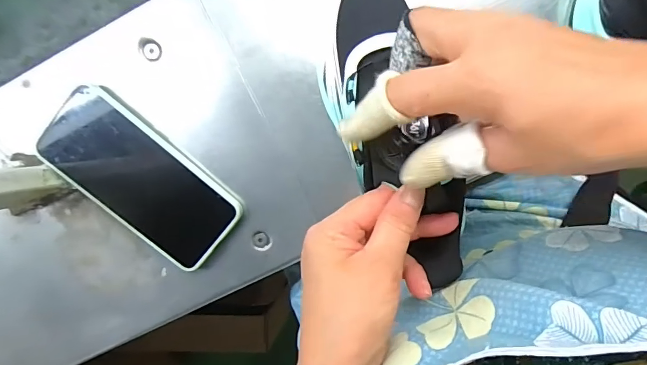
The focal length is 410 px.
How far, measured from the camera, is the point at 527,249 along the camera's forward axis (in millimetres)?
255

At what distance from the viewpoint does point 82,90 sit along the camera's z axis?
0.364m

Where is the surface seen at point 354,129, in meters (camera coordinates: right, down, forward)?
(0.017, -0.027, 0.216)

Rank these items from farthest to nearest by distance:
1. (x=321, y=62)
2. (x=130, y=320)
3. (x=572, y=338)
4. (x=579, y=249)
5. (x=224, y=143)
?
(x=130, y=320)
(x=224, y=143)
(x=321, y=62)
(x=579, y=249)
(x=572, y=338)

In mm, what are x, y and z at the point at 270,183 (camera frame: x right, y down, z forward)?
(-43, 2, 361)

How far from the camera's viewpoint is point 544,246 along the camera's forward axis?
0.249 metres

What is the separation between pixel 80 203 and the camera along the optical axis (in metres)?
0.390

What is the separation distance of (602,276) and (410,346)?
115mm

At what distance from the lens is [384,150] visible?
0.798ft

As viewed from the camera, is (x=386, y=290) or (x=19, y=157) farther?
(x=19, y=157)

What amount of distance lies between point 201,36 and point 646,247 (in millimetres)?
352

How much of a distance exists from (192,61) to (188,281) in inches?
7.37

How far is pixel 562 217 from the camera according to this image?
11.86 inches

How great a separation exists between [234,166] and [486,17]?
0.806 feet

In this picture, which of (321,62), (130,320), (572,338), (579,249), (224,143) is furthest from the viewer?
(130,320)

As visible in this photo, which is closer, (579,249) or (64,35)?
(579,249)

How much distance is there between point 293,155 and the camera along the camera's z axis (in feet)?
1.154

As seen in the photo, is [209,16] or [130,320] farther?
[130,320]

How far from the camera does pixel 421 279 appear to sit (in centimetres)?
24.0

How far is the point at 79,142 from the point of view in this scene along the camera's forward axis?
1.206 feet

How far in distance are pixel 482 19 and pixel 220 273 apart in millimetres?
296

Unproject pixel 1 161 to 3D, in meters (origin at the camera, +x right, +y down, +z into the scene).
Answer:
(-0.268, -0.015, 0.393)

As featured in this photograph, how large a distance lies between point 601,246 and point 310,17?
0.872 feet
